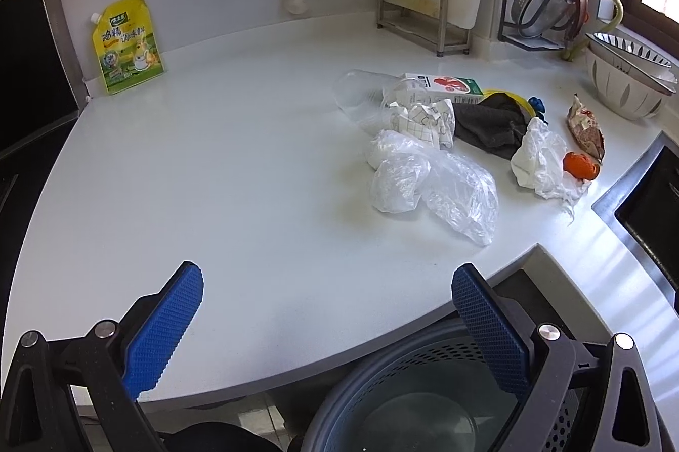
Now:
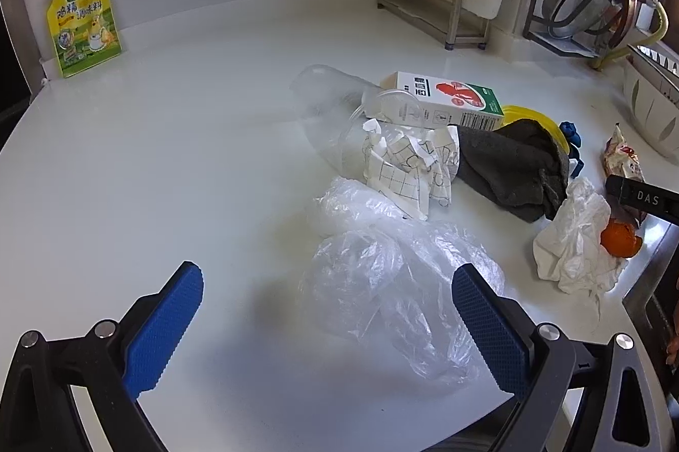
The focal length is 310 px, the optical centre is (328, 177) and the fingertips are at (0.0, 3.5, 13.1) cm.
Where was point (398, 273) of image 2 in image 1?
[429, 173]
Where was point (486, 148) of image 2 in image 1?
[471, 113]
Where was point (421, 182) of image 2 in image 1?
[432, 131]
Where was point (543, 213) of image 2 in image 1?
[517, 150]
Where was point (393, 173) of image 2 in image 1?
[415, 126]
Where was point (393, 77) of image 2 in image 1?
[402, 77]
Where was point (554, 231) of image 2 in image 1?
[522, 153]
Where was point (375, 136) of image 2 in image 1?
[399, 108]
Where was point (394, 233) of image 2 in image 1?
[422, 153]
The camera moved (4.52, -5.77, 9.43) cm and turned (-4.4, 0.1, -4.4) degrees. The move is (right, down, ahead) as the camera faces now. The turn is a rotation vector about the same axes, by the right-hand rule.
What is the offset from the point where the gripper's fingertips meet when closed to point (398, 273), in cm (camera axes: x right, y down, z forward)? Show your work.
In image 1: (429, 173)
Lens distortion: small
Corrected for the turn = (429, 173) rotated by (4.4, -0.1, 4.4) degrees = (430, 157)
Parallax in y = 157 - 273 = -116 px
Pixels from centre = 157 - 177 = -20 px
Depth = (focal length * move down - pixels from centre * move ahead) / parallax = (310 * (-5.77) - (-20) * 9.43) / (-116) = (-1788.7 - (-188.6)) / (-116) = -1600.1 / (-116) = 13.8 cm
Right of the camera ~ 3.3 cm
Down from the camera ~ 4.5 cm
From the fingertips = (right, down, depth) - fingertips = (3.3, 4.5, 13.8) - (0.0, 3.5, 13.1) = (3.3, 1.0, 0.7) cm
Between the fingers? maybe
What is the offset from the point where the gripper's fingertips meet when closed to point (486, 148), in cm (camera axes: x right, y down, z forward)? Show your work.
In image 1: (471, 113)
Lens distortion: too large to triangulate
Depth ~ 19.9 cm
Right of the camera ~ 11.2 cm
Down from the camera ~ -2.0 cm
From the fingertips = (right, down, depth) - fingertips = (11.2, -2.0, 19.9) - (0.0, 3.5, 13.1) = (11.2, -5.5, 6.8) cm
Between the fingers? no
